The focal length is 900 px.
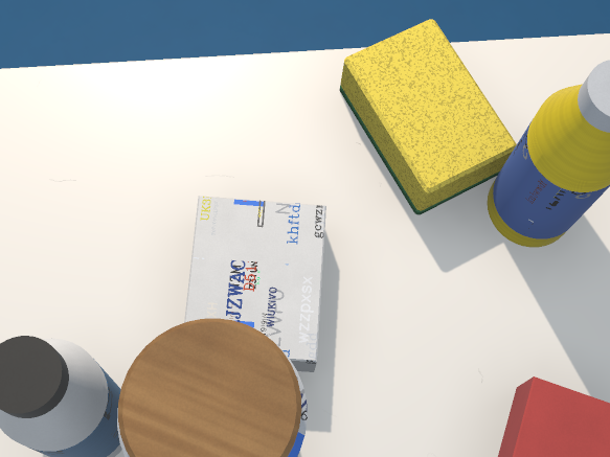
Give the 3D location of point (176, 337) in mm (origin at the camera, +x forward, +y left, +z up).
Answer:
(346, 49, -42)

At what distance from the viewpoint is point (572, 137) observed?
1.352ft

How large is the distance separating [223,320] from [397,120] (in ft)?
0.645

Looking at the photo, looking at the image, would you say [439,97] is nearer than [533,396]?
No

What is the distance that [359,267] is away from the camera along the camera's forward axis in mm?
509

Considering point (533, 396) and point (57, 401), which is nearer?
point (57, 401)

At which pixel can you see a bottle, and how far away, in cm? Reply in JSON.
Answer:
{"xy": [53, 400], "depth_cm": 34.6}

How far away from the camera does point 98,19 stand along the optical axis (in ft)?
4.543

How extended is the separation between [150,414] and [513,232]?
0.256 m

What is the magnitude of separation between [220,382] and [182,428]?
0.022 metres

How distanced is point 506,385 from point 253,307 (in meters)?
0.147

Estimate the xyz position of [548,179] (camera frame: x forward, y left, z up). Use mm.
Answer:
(438, -120, 24)

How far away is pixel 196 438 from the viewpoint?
1.093 ft

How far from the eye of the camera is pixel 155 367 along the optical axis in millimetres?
342

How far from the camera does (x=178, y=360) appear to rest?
0.343 m

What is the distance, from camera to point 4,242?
505 millimetres

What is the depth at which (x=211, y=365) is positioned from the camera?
34.3cm

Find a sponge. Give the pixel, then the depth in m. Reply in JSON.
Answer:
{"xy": [425, 115], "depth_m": 0.502}
